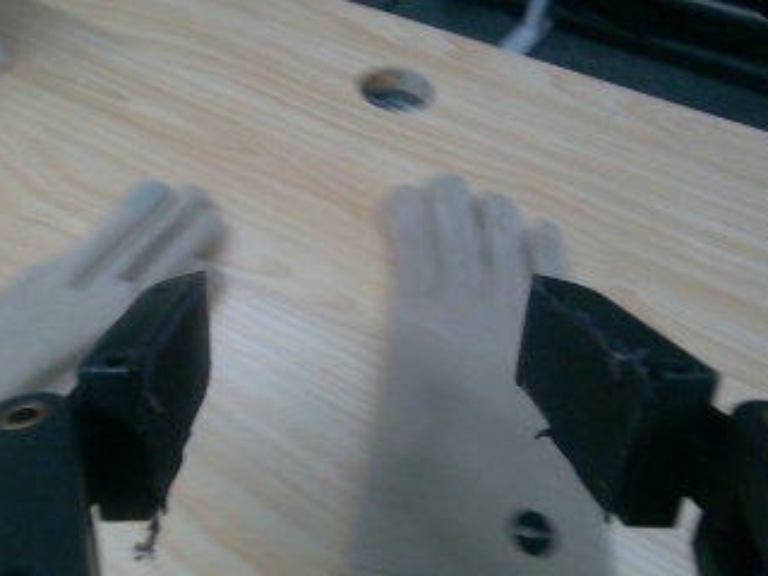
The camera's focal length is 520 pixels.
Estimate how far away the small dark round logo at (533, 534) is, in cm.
18.1
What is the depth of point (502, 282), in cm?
23.3
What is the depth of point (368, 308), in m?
0.244
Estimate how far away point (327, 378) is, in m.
0.223
